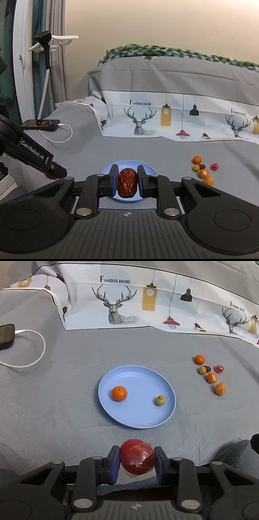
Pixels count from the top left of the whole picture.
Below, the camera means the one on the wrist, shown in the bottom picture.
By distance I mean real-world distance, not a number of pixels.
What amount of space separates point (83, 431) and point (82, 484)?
32.8cm

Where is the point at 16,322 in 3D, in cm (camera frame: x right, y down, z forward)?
(-26.5, -16.5, 34.8)

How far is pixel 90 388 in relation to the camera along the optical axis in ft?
1.516

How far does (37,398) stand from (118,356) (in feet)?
0.980

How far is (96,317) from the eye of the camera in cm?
67.2

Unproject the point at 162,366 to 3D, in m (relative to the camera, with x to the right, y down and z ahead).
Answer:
(0.103, -0.076, 0.570)

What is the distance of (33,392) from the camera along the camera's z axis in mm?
337

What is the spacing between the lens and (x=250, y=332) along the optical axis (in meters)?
0.829

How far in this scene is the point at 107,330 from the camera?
2.114 feet

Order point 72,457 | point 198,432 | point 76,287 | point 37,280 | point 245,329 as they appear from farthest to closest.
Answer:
point 245,329
point 76,287
point 37,280
point 198,432
point 72,457

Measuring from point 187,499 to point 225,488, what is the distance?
18mm

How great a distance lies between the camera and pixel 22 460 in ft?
0.780

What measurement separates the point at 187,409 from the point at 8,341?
462mm

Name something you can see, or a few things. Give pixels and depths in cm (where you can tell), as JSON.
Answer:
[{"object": "small yellow-green fruit", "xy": [160, 400], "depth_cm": 45.6}, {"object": "white charging cable", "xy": [45, 347]}, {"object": "red plastic-wrapped fruit", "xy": [137, 459], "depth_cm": 12.4}, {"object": "deer-print cloth", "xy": [155, 306], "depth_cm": 73.9}, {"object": "blue plate", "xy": [143, 419], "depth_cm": 43.1}]

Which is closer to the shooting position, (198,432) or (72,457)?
(72,457)

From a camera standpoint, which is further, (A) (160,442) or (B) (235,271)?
(B) (235,271)

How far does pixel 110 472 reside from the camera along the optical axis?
95 mm

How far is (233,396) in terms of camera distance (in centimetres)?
54.2
